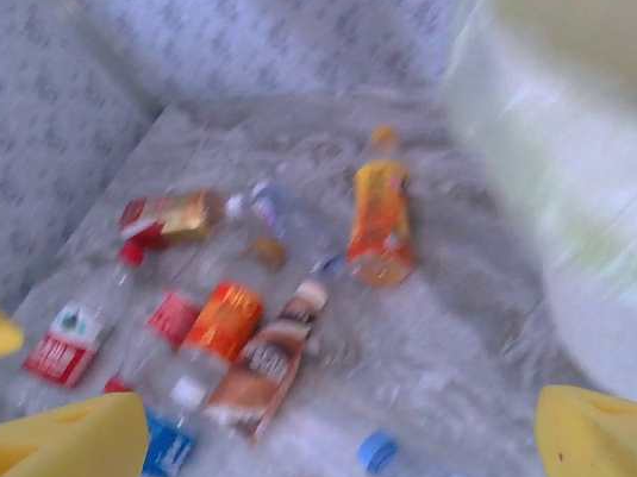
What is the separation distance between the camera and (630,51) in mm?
309

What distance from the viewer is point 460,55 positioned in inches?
7.55

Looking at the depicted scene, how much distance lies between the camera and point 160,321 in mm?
510

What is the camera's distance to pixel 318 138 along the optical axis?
0.679 metres

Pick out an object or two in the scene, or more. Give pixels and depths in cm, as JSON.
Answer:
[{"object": "white bin wall", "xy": [595, 188], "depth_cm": 14.7}, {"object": "orange bottle", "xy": [380, 224], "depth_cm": 46.2}, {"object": "brown bottle", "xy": [268, 361], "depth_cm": 43.1}]

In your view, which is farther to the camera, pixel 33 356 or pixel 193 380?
pixel 33 356

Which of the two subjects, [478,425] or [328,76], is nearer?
[478,425]

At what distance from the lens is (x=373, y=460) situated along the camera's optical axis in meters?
0.353

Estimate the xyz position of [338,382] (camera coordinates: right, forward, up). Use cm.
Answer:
(2.0, 44.8, -13.9)

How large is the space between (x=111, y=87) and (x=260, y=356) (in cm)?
69.8

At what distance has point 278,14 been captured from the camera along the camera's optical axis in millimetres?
659

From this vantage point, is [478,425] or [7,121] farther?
[7,121]

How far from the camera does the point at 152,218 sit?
620 millimetres

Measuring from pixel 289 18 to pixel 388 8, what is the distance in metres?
0.149

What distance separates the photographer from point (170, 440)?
43.3 centimetres

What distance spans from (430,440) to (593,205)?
0.297 metres

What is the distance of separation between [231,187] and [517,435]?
0.498m

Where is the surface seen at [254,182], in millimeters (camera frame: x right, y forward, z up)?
(-93, 680, 81)
